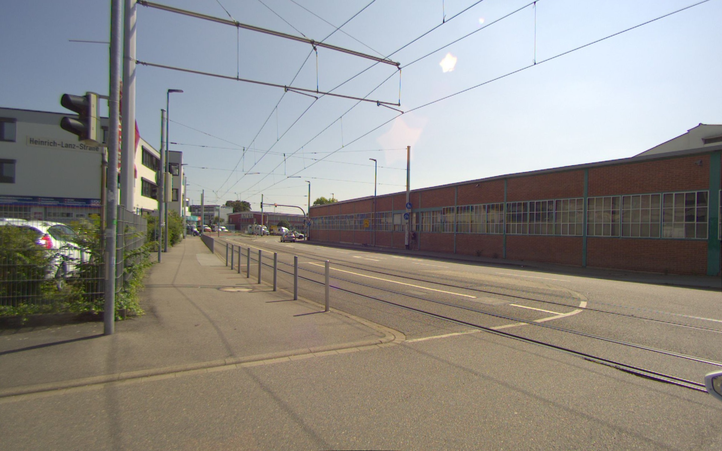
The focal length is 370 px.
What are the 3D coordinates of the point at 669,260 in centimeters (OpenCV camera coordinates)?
(1364, 138, 1651)

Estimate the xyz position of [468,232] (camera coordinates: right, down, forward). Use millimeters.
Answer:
(7678, 305, 27074)

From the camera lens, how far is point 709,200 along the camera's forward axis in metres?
15.4

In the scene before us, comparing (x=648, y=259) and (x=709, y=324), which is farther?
(x=648, y=259)

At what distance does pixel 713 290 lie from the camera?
1117cm

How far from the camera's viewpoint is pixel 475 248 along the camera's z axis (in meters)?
26.1

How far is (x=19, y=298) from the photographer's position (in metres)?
5.57

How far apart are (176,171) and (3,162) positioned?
61.2 ft

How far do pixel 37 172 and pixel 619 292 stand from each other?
141 feet

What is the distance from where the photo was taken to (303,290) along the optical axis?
922 cm

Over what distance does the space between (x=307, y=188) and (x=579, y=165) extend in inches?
1917

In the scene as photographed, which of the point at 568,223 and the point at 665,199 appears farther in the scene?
the point at 568,223

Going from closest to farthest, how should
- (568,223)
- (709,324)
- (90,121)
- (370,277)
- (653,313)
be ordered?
(90,121) → (709,324) → (653,313) → (370,277) → (568,223)

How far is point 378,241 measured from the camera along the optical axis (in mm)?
40267

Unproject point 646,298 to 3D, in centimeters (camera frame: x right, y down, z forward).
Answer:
(679, 161, 888)

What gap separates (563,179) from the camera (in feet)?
67.8

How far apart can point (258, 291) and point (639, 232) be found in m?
18.2

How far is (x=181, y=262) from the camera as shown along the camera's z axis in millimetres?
14537

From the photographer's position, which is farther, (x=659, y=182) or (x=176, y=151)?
(x=176, y=151)

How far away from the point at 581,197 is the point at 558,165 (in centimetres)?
218

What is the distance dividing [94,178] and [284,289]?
3372 centimetres

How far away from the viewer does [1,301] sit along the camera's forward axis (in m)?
5.43

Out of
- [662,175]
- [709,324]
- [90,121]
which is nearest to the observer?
[90,121]
